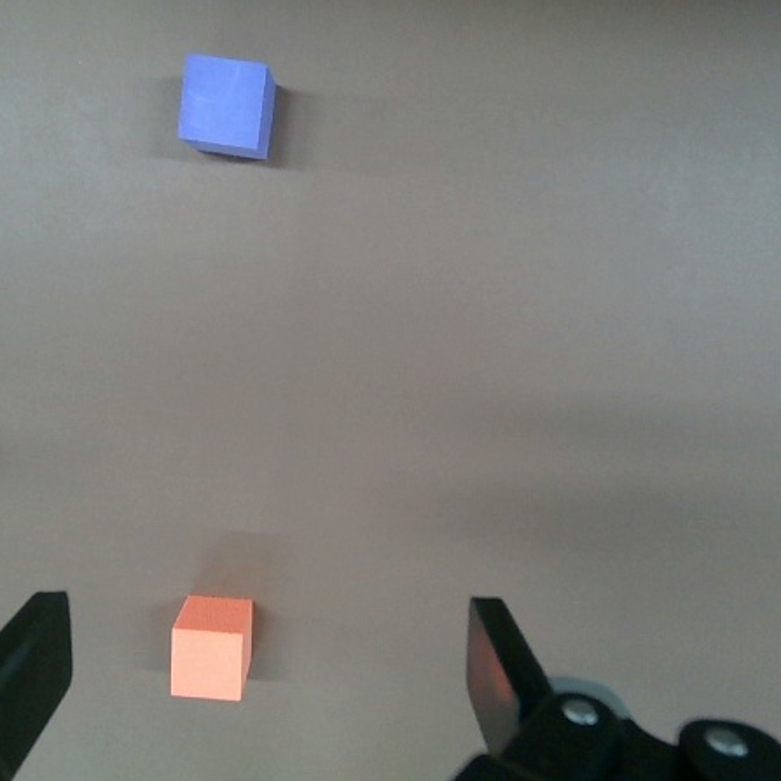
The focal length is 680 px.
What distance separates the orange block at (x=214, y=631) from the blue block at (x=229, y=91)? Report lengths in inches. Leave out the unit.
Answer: 17.0
